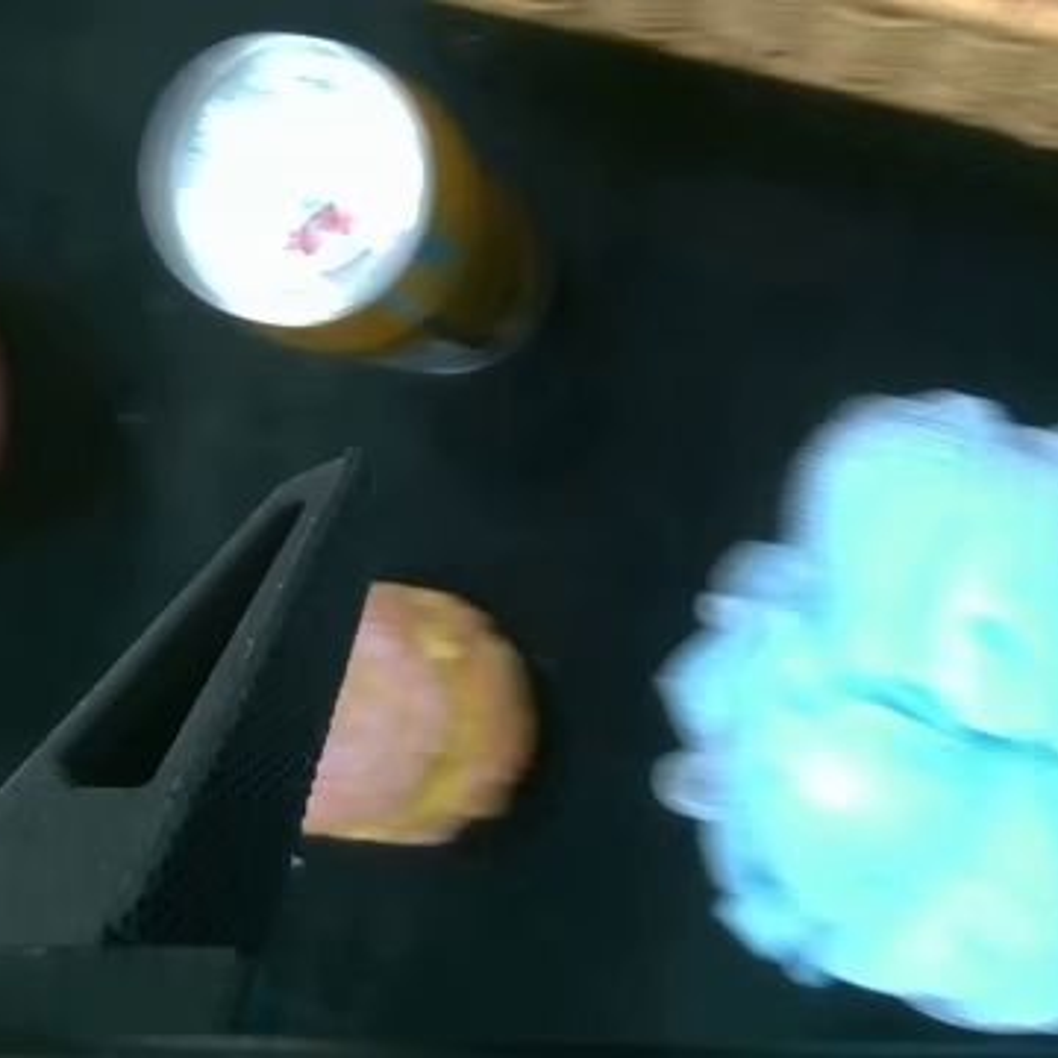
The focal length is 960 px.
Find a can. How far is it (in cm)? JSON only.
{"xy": [327, 216], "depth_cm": 19.9}
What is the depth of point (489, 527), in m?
0.290
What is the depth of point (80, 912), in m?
0.066
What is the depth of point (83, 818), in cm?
7.3
